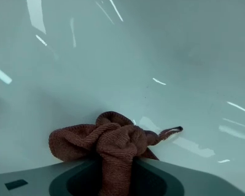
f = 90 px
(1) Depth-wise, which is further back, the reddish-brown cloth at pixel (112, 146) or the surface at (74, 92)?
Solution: The more distant is the surface at (74, 92).
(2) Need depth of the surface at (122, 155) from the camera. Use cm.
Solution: Estimated at 7.7 cm.
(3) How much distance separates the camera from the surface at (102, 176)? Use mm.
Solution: I'd estimate 75 mm.
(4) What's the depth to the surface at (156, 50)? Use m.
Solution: Its depth is about 0.133 m.
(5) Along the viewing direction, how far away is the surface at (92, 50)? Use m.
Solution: Depth: 0.125 m.
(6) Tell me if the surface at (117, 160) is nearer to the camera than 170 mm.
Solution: Yes.
